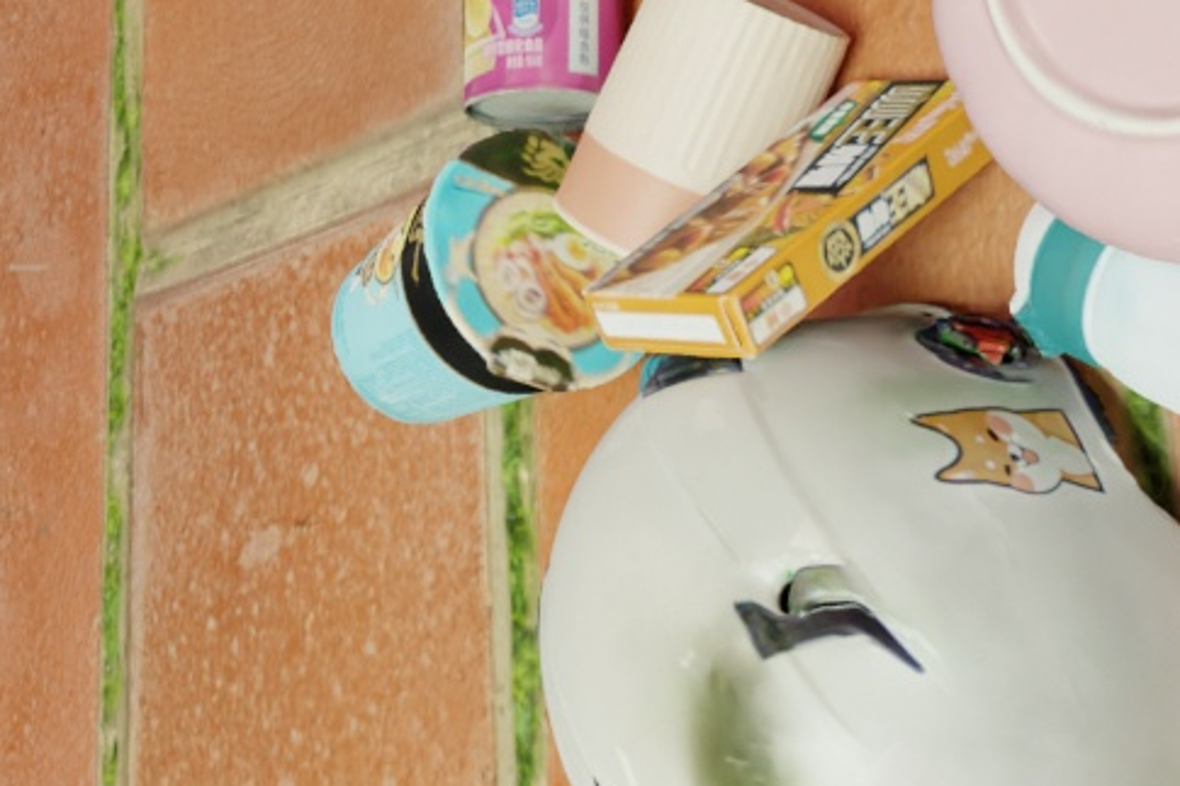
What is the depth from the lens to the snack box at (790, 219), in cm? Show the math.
Edges: (622, 349), (953, 85)
True span across the line of sight: about 14.7 cm
Apparent span = sqrt((953 - 622)^2 + (349 - 85)^2) = 423 px
Focal length: about 2230 px
Depth = focal length * true span / apparent span = 2230 * 14.7 / 423 = 77.5 cm
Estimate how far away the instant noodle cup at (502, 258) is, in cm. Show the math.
Edges: (330, 323), (620, 254)
True span across the line of sight: about 12.4 cm
Apparent span = sqrt((620 - 330)^2 + (323 - 254)^2) = 298 px
Depth = focal length * true span / apparent span = 2230 * 12.4 / 298 = 92.8 cm
